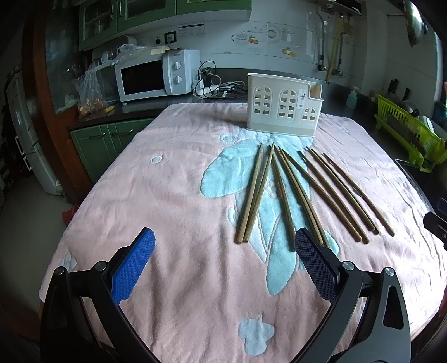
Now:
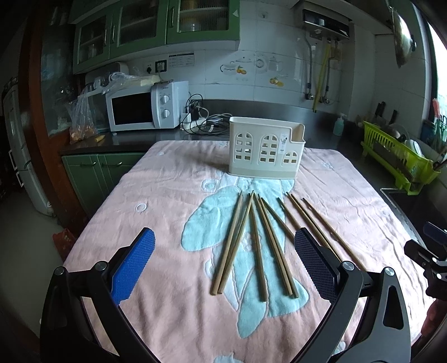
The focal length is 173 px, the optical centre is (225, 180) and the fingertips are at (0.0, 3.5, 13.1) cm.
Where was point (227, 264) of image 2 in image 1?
[251, 211]
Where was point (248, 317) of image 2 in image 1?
[277, 270]
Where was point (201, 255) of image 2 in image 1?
[223, 201]
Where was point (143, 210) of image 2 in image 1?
[158, 161]
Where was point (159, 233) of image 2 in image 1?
[175, 182]
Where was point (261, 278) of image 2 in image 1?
[289, 226]
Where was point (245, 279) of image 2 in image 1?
[272, 227]
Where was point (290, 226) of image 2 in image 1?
[313, 177]
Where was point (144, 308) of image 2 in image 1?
[157, 263]
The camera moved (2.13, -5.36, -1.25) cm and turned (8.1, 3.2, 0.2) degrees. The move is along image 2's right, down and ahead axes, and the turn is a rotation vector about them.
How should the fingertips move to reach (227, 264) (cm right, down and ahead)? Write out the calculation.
In image 1: (251, 211)
Lens distortion: too large to triangulate
Depth ~ 24.1 cm
Right of the camera ~ 0.3 cm
Down from the camera ~ 12.8 cm
Offset = (right, down, depth) - fingertips = (0.3, 12.8, 24.1) - (0.0, 3.5, 13.1) = (0.3, 9.3, 11.0) cm
Between the fingers? no
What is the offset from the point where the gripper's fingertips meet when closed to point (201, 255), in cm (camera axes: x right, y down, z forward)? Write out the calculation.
In image 1: (223, 201)
Lens distortion: too large to triangulate
Depth ~ 25.4 cm
Right of the camera ~ -3.8 cm
Down from the camera ~ 11.9 cm
Offset = (right, down, depth) - fingertips = (-3.8, 11.9, 25.4) - (0.0, 3.5, 13.1) = (-3.8, 8.4, 12.3) cm
Between the fingers? no
